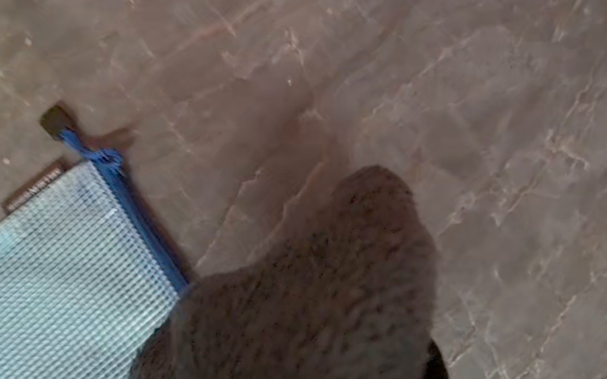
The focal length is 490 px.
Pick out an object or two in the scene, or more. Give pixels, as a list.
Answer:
- dark cloth (288,355)

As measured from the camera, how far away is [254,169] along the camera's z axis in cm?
24.1

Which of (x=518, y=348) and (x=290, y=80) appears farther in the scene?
(x=290, y=80)

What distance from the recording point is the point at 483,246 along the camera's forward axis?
0.23 meters

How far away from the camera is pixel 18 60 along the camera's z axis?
258 mm

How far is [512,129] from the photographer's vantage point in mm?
242

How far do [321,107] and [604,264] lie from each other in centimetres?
14.3

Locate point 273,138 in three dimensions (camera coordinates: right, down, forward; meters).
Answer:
(-0.016, -0.024, 0.245)

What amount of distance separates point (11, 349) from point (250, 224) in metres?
0.12

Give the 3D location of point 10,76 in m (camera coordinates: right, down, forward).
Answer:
(-0.158, -0.057, 0.256)

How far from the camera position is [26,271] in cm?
23.2

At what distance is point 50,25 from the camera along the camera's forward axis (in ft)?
0.86

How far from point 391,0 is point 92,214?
0.18 m

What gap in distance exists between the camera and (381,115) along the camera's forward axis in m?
0.25

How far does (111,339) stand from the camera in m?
0.23

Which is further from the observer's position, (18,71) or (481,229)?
(18,71)

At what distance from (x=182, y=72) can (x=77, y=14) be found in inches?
2.76
